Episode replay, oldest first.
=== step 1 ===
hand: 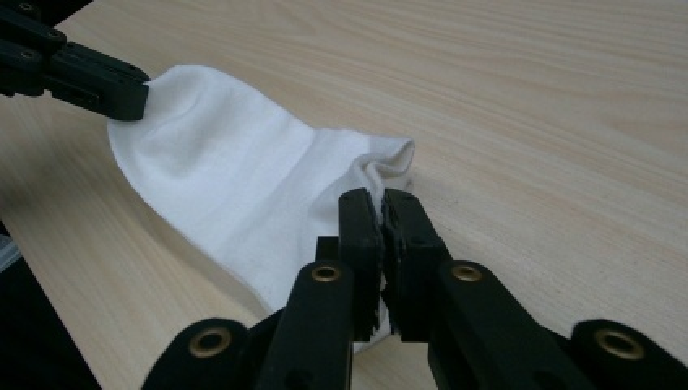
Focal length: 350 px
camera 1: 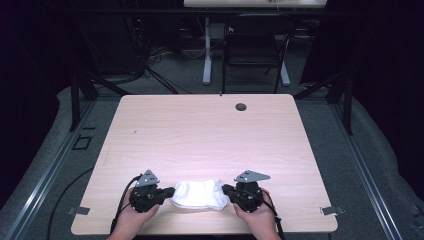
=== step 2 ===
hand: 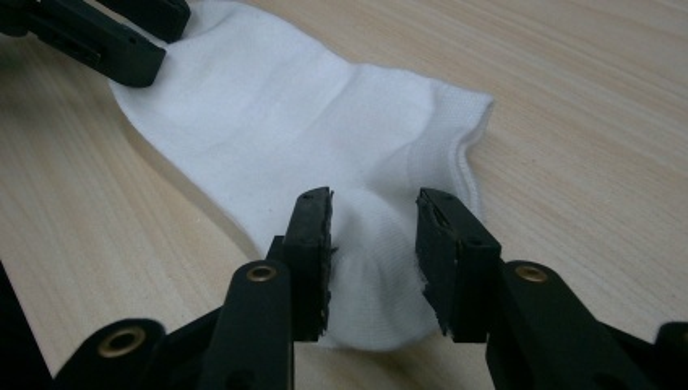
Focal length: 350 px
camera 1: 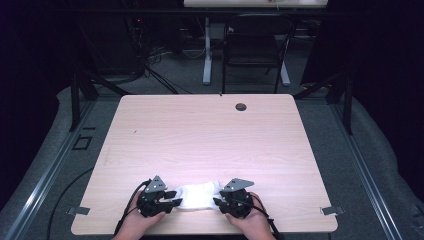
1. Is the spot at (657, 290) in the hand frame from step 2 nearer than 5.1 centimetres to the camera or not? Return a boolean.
false
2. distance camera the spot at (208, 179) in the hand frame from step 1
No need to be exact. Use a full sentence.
The spot at (208, 179) in the hand frame from step 1 sits 18 centimetres from the camera.
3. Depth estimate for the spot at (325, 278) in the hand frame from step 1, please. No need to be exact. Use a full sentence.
Along the camera's viewing axis, the spot at (325, 278) in the hand frame from step 1 is 7 centimetres out.
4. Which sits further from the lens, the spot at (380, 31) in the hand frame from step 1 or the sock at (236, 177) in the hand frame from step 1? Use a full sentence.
Between the sock at (236, 177) in the hand frame from step 1 and the spot at (380, 31) in the hand frame from step 1, the one lying at greater depth is the spot at (380, 31) in the hand frame from step 1.
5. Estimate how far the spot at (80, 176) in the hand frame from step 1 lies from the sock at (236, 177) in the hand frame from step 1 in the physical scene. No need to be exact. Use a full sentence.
In the real scene, the sock at (236, 177) in the hand frame from step 1 and the spot at (80, 176) in the hand frame from step 1 are separated by 13 centimetres, point to point.
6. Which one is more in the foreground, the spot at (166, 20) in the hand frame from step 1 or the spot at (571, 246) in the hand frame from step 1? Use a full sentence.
Comparing the spot at (166, 20) in the hand frame from step 1 with the spot at (571, 246) in the hand frame from step 1, the nearer to the camera is the spot at (571, 246) in the hand frame from step 1.
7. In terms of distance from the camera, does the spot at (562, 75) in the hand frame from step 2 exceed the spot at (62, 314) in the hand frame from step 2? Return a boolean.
true
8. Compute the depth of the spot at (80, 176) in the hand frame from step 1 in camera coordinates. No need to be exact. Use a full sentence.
From the lens, the spot at (80, 176) in the hand frame from step 1 is about 23 centimetres away.
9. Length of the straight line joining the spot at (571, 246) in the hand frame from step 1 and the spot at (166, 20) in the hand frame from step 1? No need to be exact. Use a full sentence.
The segment joining the spot at (571, 246) in the hand frame from step 1 and the spot at (166, 20) in the hand frame from step 1 has a length of 36 centimetres.
